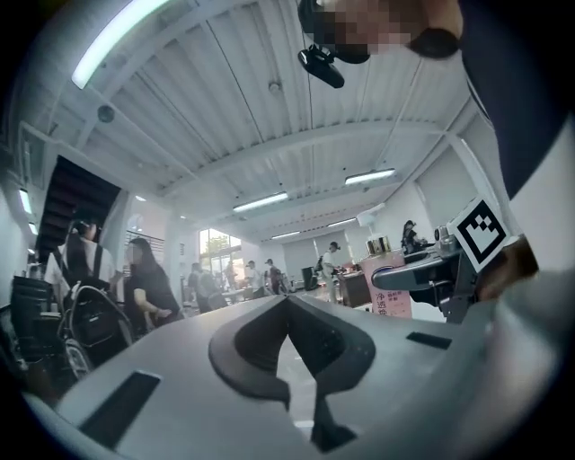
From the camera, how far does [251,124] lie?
1.505 m

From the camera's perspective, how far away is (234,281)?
382.2cm

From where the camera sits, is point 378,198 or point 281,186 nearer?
point 281,186

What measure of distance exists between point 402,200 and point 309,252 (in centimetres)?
381.4

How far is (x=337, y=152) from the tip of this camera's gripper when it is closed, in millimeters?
2821

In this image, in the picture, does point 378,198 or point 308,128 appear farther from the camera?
point 378,198

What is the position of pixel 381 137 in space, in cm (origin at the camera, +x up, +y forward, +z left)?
(175.3, 194.1, -177.0)

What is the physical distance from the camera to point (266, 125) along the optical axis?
156.6 centimetres

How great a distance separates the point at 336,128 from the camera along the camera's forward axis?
5.498ft

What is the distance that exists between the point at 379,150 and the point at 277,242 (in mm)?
4202

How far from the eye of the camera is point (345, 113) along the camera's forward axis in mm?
1518

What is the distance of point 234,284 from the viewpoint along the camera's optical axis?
379.3cm

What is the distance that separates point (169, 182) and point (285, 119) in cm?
229.4

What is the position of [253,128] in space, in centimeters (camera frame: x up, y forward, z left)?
(139.4, 156.5, 44.5)

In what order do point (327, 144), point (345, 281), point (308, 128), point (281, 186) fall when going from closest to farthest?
1. point (308, 128)
2. point (327, 144)
3. point (345, 281)
4. point (281, 186)

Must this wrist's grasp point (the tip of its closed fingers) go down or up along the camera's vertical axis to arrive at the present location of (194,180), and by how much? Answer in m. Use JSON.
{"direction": "up", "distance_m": 0.886}

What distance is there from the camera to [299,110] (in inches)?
56.35

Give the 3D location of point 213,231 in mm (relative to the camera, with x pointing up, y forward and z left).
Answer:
(-26, 3901, 2258)

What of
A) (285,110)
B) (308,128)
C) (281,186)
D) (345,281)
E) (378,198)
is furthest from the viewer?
(378,198)

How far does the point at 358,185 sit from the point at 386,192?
167.6 cm

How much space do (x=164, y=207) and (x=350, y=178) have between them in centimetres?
381.4

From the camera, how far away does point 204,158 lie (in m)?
1.817

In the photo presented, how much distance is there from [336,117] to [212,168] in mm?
2036

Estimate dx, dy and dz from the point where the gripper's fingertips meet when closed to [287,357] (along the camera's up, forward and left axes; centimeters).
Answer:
(-172.1, 138.4, 0.2)

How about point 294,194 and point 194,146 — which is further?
point 294,194

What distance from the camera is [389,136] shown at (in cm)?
169.3

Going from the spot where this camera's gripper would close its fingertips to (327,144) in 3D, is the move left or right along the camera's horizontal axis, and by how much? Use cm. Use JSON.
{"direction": "right", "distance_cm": 69.6}
